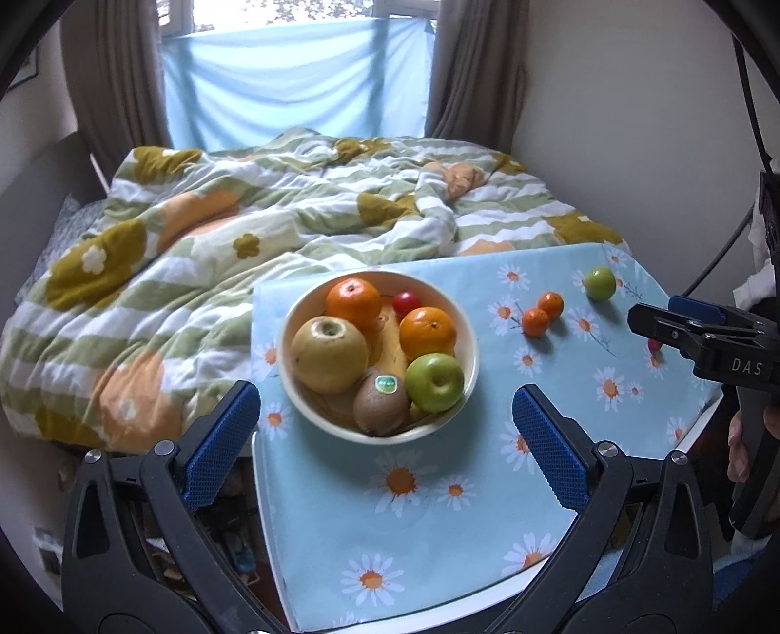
[request] After applying np.flipud to the image, which would appear lower, the small red tomato located at x=404, y=302 or the kiwi?
[reply] the small red tomato
[request] Suppose the white bowl located at x=312, y=406 gets the label 'smaller item' and the kiwi gets 'larger item'. Is that labeling mistaken?
[reply] yes
